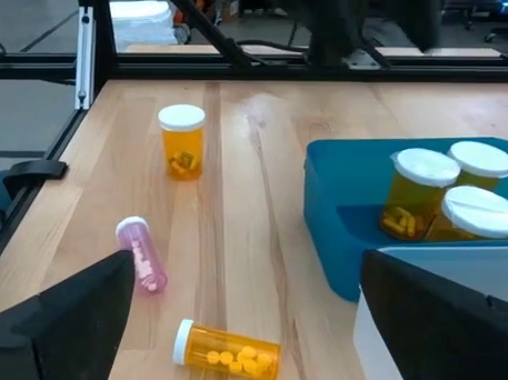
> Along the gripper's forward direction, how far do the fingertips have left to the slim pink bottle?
165 mm
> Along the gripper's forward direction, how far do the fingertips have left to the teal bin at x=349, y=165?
214 mm
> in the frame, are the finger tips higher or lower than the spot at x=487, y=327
higher
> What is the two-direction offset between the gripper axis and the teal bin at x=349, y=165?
right: 111 mm; down: 26 mm
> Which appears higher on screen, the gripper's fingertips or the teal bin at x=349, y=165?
the teal bin at x=349, y=165
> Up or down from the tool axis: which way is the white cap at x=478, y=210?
down
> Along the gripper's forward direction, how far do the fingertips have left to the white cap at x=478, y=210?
122 mm
